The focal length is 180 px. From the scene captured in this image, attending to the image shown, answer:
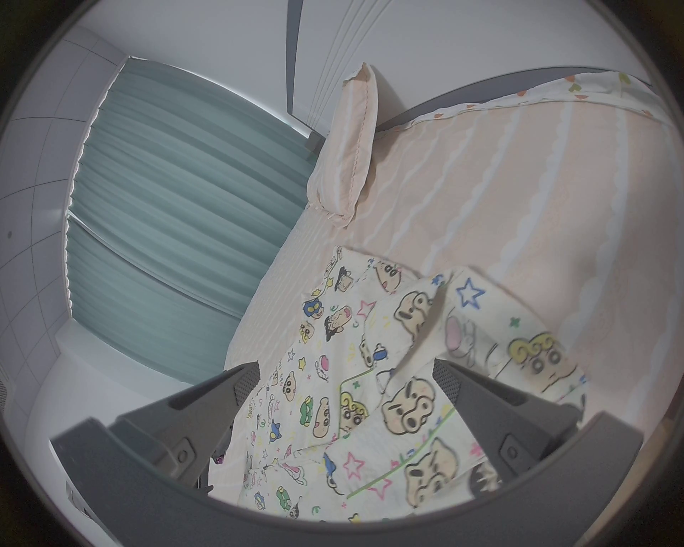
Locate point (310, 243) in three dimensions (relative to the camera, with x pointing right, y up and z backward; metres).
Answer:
(-0.112, 0.109, -0.644)

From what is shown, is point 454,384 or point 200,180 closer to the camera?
point 454,384

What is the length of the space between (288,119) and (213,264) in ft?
4.497

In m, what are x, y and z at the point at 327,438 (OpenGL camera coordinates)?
(-0.018, -0.206, -0.182)

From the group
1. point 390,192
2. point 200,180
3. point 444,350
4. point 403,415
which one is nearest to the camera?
point 403,415

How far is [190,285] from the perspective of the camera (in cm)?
145.3

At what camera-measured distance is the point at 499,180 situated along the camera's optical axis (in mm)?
158

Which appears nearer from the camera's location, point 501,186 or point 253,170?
point 501,186

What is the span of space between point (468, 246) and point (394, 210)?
0.165 meters

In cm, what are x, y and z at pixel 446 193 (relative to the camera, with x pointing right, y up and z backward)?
(14.5, 11.2, -22.2)

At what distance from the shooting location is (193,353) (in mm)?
1693

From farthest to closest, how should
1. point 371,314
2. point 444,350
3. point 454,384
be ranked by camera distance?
1. point 371,314
2. point 444,350
3. point 454,384

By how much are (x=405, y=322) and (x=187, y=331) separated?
2.325 meters

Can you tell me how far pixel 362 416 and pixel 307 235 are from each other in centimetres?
66.3

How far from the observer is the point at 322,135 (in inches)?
40.55

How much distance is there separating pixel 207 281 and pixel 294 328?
62.02 inches

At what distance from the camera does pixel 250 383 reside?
0.263 ft

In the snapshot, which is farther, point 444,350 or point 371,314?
point 371,314

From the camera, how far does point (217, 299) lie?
1587 millimetres

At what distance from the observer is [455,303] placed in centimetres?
14.6

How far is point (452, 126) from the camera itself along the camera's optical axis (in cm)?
25.9

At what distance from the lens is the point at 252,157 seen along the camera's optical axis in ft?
4.073

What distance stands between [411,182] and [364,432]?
14.24 inches
